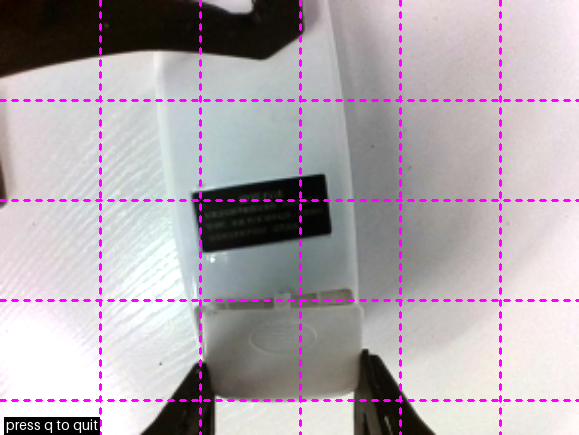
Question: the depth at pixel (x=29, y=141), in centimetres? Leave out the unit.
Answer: 9.2

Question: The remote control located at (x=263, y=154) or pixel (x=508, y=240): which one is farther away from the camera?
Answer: pixel (x=508, y=240)

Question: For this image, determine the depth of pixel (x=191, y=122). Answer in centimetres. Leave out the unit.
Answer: 7.9

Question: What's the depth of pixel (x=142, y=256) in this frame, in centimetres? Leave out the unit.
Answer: 10.3

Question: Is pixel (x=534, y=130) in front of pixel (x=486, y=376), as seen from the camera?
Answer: Yes

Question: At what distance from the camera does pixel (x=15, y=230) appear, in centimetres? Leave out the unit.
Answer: 9.8

